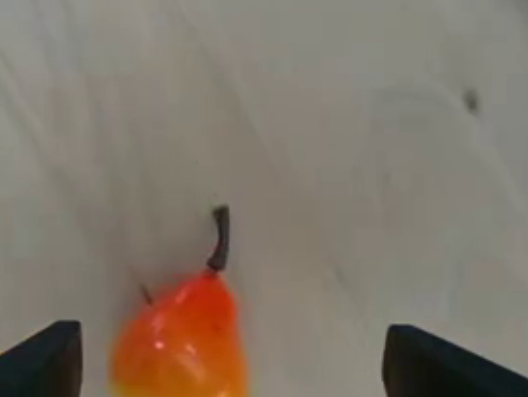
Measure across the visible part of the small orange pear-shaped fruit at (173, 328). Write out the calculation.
Actual size ≈ 2.6 cm
Edges: (118, 336), (237, 321)
Size in pixels = √((237 − 118)² + (336 − 321)²) = 120 px
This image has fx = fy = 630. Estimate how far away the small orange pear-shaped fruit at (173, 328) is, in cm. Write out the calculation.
Depth = focal length × actual size ÷ size in pixels = 630 × 2.6 ÷ 120 = 13.7 cm
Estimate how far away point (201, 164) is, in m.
0.14
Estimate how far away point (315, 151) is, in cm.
14.2
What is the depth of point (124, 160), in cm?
14.2
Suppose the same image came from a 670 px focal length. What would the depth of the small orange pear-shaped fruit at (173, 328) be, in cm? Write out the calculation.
Depth = focal length × actual size ÷ size in pixels = 670 × 2.6 ÷ 120 = 14.5 cm
